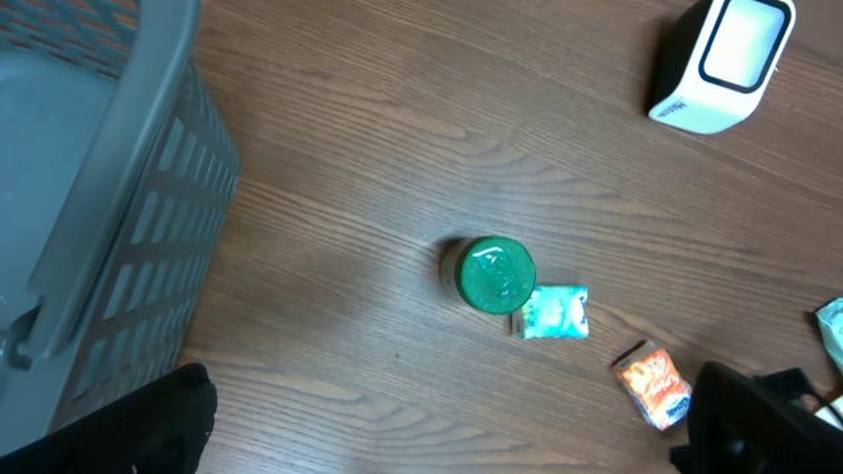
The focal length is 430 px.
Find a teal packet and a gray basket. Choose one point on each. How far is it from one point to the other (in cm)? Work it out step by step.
Teal packet: pixel (551, 316), depth ≈ 41.6 cm
Gray basket: pixel (119, 153), depth ≈ 13.3 cm
Gap across the image ≈ 24.3 cm
Depth gap = 41.6 - 13.3 = 28.3 cm
Total distance = √(gap across the image² + depth gap²) = √(24.3² + 28.3²) = 37.3 cm
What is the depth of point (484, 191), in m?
0.44
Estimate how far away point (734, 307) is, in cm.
48.4
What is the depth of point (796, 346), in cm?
49.5
